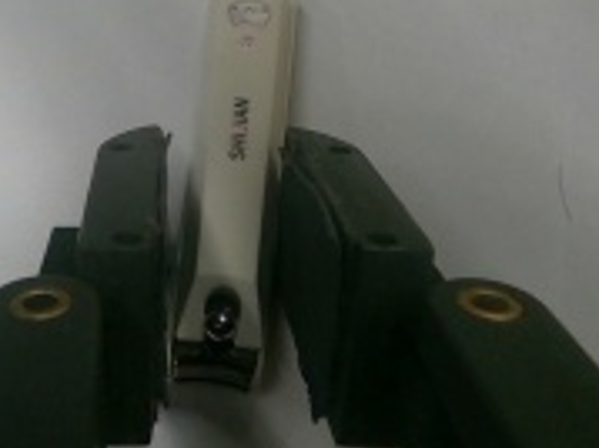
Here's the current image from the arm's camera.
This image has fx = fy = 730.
Given the spot at pixel 252,292 and the spot at pixel 1,125, return the one farther from the camera. Answer: The spot at pixel 1,125.
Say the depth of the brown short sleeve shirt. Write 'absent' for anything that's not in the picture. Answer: absent
From where this photo was taken, how far away is the spot at pixel 68,322? Answer: 6.4 cm.
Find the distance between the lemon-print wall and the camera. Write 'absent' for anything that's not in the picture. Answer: absent
Distance, the white nail clipper located at 235,212 to the spot at pixel 28,218? Write 'absent' for anything that's not in the picture. Answer: 3.7 cm.
